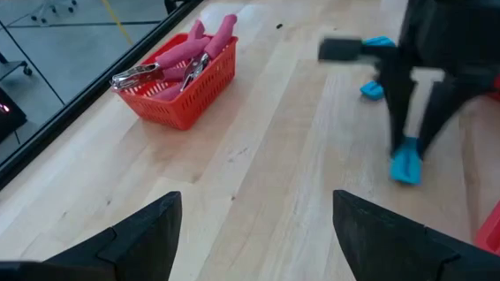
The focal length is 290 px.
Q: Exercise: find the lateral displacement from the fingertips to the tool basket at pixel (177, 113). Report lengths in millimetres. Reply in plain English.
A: It's 70 mm to the left.
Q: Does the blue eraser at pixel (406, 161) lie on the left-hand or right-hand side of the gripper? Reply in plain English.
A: That's right.
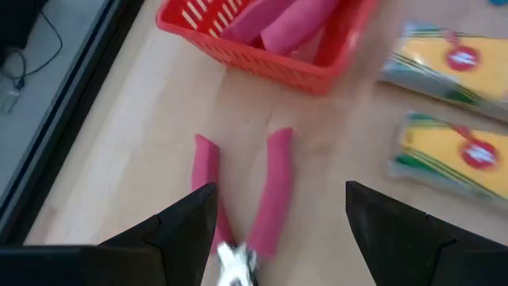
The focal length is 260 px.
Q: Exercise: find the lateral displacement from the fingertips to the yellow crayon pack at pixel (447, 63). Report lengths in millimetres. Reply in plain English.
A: It's 88 mm to the right.
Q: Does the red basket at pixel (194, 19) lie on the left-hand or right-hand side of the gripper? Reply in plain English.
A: That's left.
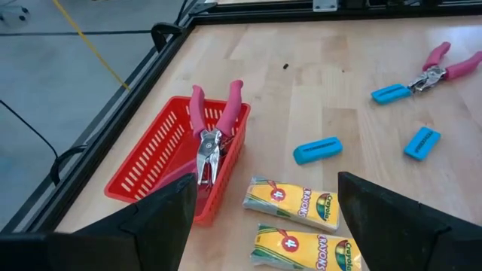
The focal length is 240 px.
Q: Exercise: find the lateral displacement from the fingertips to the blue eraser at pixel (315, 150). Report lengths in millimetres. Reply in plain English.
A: It's 76 mm to the right.
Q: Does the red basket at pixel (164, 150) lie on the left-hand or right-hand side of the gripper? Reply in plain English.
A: That's left.
